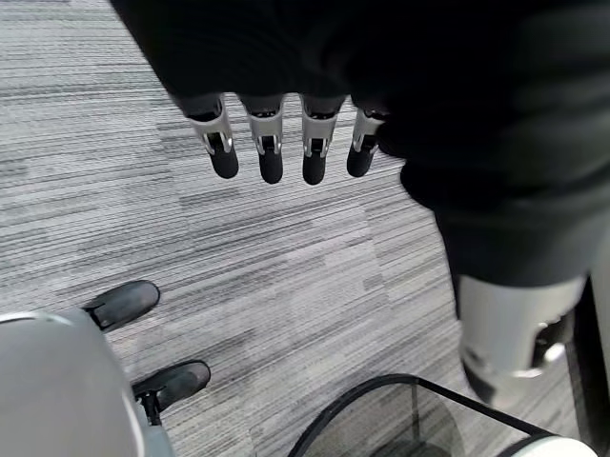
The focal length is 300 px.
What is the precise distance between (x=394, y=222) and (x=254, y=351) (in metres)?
0.515

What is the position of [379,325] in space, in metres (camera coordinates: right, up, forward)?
(0.185, -0.217, 0.817)

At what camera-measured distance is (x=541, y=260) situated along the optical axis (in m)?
0.049

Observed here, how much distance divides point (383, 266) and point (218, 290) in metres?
0.449

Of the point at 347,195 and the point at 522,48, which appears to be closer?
the point at 522,48

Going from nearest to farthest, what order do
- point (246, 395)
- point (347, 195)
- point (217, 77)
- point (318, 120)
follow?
point (217, 77) → point (318, 120) → point (246, 395) → point (347, 195)

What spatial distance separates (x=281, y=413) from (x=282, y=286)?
11.23 inches

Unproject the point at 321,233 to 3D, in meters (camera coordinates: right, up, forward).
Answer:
(0.024, 0.031, 0.744)

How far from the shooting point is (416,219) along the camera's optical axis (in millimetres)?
906

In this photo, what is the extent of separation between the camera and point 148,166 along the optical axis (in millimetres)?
585

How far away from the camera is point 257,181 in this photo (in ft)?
2.220

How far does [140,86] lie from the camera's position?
0.587m

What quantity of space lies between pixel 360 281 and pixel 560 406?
1220 mm

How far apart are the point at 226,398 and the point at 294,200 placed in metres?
0.457

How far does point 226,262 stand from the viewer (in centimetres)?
63.6

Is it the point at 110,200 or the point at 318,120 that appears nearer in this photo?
the point at 318,120

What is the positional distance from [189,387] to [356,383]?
417 millimetres

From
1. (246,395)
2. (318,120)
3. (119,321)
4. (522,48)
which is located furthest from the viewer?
(246,395)

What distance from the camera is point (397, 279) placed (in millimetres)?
857

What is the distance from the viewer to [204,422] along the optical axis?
0.598m

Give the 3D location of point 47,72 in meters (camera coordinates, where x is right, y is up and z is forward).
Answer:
(-0.473, 0.311, 0.526)

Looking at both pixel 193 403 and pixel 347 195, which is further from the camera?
pixel 347 195

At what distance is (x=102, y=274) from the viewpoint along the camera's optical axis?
0.543 metres
